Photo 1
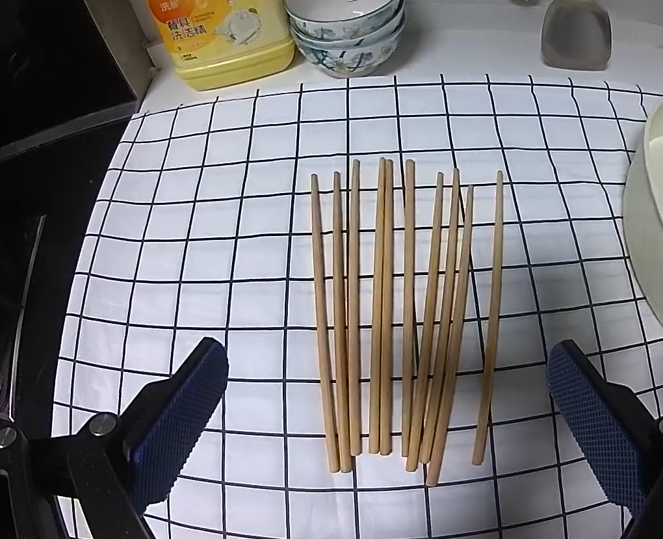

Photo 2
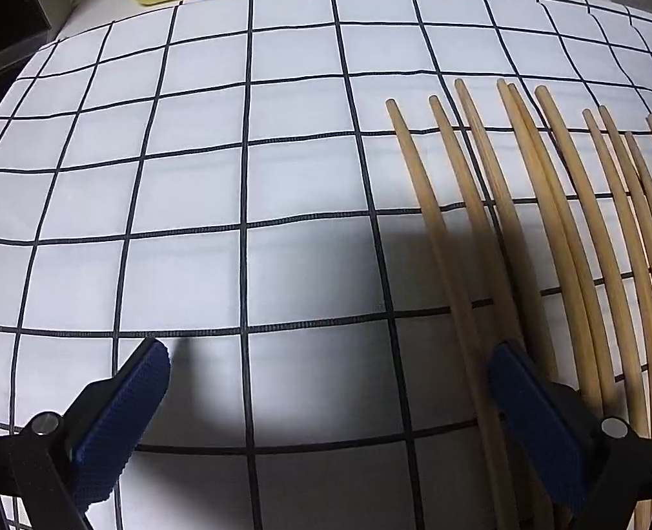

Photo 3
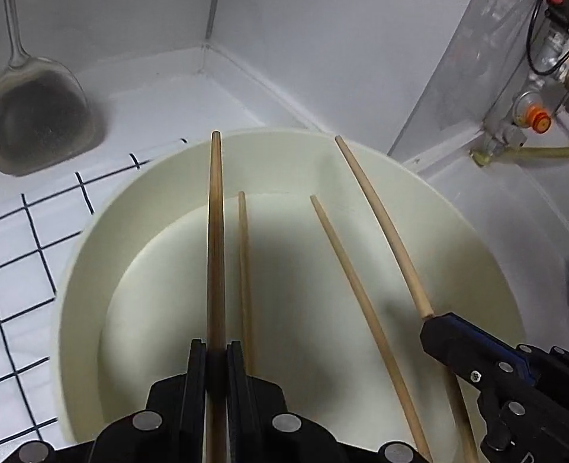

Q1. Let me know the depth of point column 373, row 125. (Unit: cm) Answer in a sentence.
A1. Seen from the camera, point column 373, row 125 lies at a depth of 30.0 centimeters.

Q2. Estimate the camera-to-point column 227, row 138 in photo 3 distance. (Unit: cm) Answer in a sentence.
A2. Seen from the camera, point column 227, row 138 in photo 3 lies at a depth of 23.1 centimeters.

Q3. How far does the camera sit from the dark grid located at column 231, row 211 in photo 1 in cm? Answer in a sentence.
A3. From where the picture was taken, the dark grid located at column 231, row 211 in photo 1 is about 34.0 centimeters away.

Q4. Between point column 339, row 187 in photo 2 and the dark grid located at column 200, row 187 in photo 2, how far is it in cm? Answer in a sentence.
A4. The segment joining the dark grid located at column 200, row 187 in photo 2 and point column 339, row 187 in photo 2 has a length of 5.5 centimeters.

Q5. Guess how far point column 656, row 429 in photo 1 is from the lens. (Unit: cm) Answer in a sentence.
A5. Seen from the camera, point column 656, row 429 in photo 1 lies at a depth of 5.8 centimeters.

